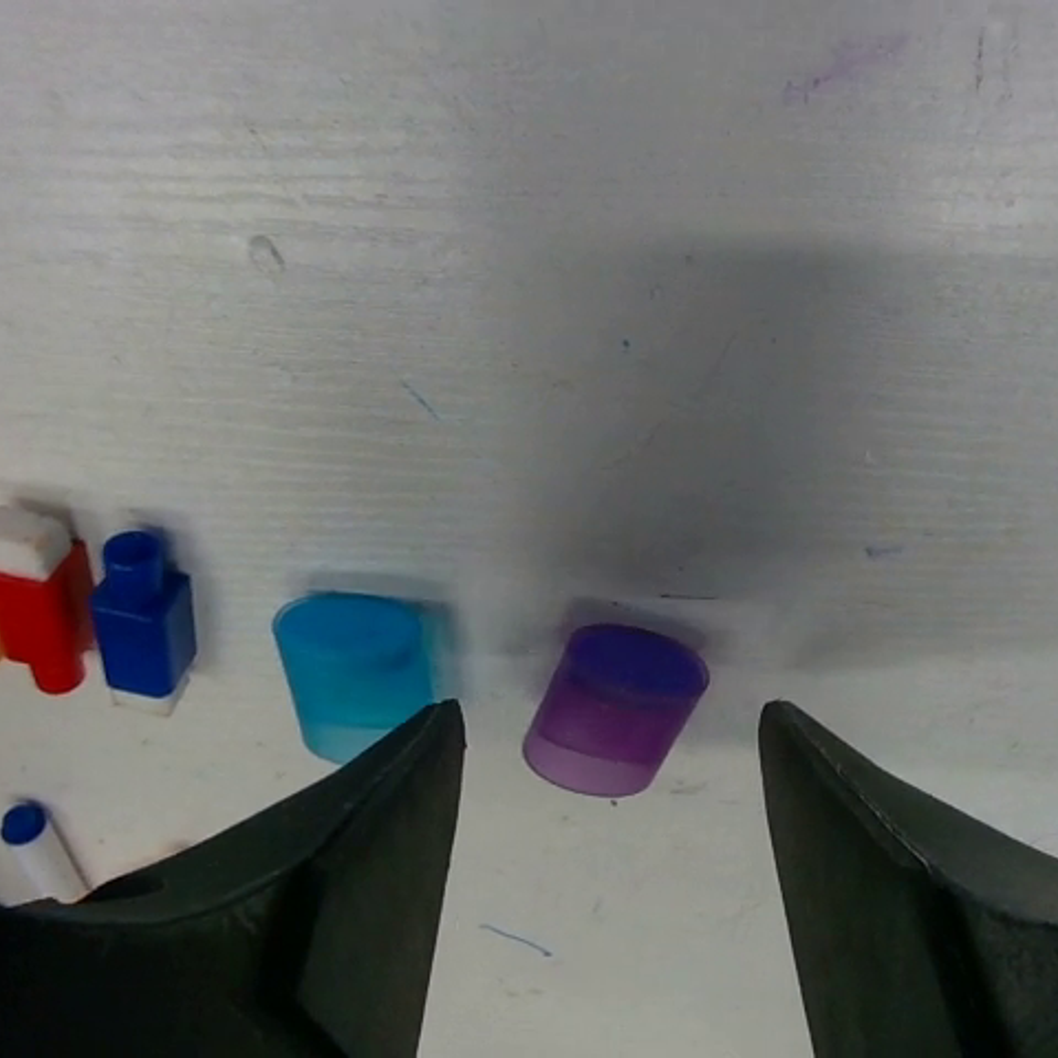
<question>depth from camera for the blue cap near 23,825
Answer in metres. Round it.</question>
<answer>0.21</answer>
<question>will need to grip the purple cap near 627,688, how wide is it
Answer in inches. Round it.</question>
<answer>1</answer>
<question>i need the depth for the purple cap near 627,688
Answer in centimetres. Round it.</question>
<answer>15</answer>
